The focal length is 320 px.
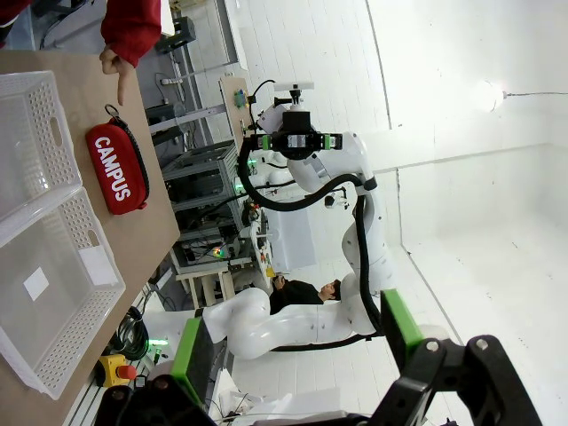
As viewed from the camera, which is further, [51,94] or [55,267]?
[55,267]

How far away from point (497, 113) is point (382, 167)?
1.907 meters

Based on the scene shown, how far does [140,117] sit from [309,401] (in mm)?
1257

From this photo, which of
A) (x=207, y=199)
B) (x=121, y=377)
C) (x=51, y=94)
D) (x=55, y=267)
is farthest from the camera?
(x=207, y=199)

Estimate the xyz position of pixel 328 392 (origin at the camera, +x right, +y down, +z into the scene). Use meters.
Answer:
(0.201, 0.801, 1.317)

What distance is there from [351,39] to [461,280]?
325.4cm

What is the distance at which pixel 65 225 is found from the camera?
0.499 m

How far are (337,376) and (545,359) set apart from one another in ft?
6.457

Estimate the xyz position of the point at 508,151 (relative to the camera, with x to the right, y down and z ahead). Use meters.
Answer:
(3.254, -0.961, 3.825)

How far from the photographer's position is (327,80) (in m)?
3.807

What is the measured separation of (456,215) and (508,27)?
292.7 cm

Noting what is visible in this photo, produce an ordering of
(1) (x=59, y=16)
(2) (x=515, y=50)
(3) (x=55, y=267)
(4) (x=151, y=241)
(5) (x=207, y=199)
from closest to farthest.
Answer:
1. (3) (x=55, y=267)
2. (4) (x=151, y=241)
3. (1) (x=59, y=16)
4. (5) (x=207, y=199)
5. (2) (x=515, y=50)

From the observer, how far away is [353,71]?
3.725 metres

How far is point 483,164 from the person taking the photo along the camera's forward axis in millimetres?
3970

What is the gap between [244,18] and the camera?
3.563 metres

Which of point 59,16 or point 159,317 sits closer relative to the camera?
point 159,317

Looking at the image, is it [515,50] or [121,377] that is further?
[515,50]

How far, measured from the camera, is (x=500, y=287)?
3058 mm

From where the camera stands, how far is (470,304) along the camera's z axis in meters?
3.018

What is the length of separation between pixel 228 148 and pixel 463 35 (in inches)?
136.14

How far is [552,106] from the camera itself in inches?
134.43

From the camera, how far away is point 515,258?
133.48 inches

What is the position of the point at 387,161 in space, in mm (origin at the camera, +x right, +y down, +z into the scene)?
(1375, -757, 4138)
